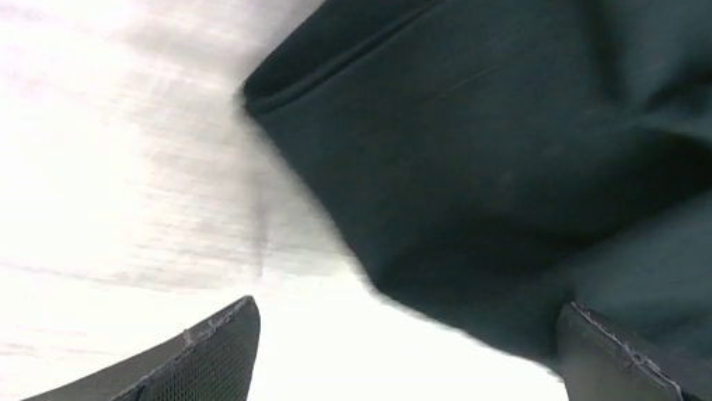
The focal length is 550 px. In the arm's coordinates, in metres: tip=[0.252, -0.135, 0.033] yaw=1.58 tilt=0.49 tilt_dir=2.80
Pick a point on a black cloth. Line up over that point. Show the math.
Black cloth: pixel (545, 107)
Going straight down, the gripper lands at: (402, 286)
Gap right in the picture ≈ 0.038 m
Gap up in the picture ≈ 0.053 m
Picture right, in the arm's axes = (cos(yaw), sin(yaw)) = (cos(1.58), sin(1.58)) = (-0.009, 1.000)
Picture up, in the arm's axes = (-sin(yaw), cos(yaw)) = (-1.000, -0.009)
Move = gap right × picture right + gap up × picture up = 0.038 × (-0.009, 1.000) + 0.053 × (-1.000, -0.009) = (-0.053, 0.038) m
Goal = tip + move = (0.252, -0.135) + (-0.053, 0.038) = (0.199, -0.097) m
Distance to move = √((-0.053)² + 0.038²) = 0.065 m
Lined up before the move (within 0.02 m)? 0.065 ≥ 0.02, so no
